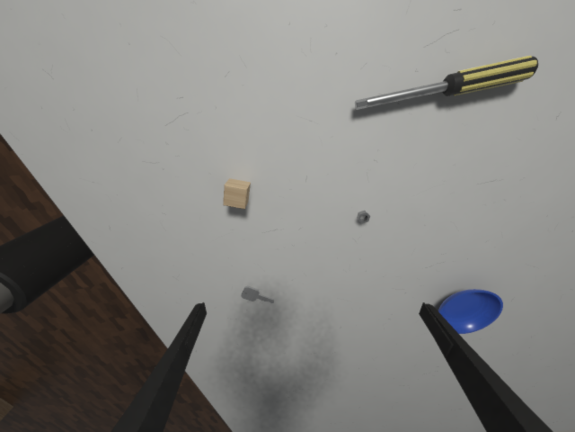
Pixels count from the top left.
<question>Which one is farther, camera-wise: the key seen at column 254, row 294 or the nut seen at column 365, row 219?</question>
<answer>key</answer>
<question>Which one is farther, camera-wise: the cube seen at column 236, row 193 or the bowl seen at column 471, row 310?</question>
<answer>bowl</answer>
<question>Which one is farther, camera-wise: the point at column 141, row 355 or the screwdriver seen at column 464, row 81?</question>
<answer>point at column 141, row 355</answer>
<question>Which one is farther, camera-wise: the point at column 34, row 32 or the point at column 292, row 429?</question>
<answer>point at column 292, row 429</answer>
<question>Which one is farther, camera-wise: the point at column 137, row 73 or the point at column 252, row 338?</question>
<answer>point at column 252, row 338</answer>
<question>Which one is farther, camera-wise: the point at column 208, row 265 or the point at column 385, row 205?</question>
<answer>point at column 208, row 265</answer>
